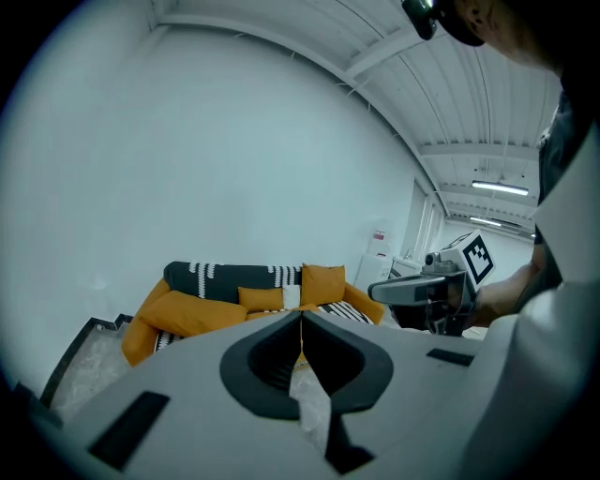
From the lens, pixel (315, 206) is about 1.29 m away.
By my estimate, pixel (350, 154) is 1.35 m from the camera.
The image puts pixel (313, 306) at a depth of 0.99 m.
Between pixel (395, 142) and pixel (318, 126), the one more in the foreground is pixel (318, 126).
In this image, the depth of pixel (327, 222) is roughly 1.38 m.
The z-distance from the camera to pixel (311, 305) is 1.01 m.
